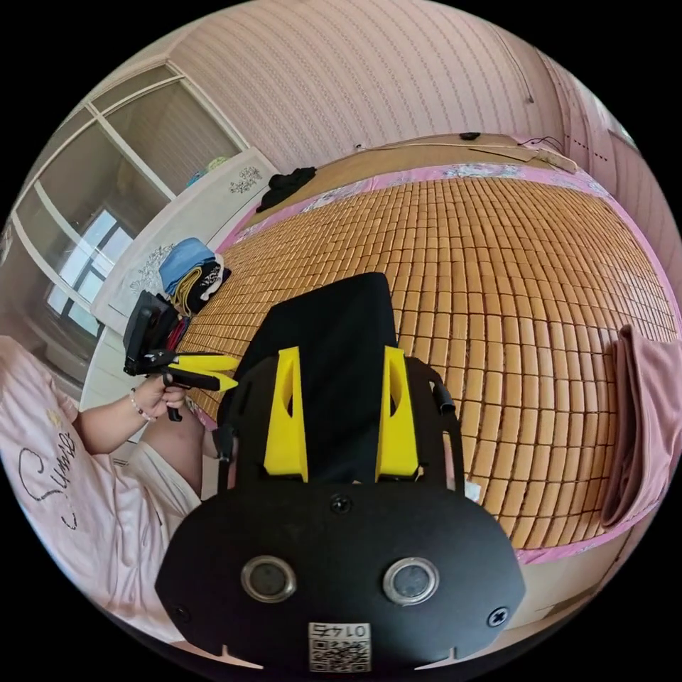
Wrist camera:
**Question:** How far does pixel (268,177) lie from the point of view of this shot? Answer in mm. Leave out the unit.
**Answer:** 1200

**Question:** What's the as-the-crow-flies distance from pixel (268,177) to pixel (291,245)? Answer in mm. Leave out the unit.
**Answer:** 1313

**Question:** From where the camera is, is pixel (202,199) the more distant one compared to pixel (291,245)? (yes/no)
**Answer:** Yes.

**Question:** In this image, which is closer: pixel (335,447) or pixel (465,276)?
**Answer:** pixel (335,447)

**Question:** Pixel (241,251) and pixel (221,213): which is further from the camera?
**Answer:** pixel (221,213)

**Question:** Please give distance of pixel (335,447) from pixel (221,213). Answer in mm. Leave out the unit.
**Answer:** 1522

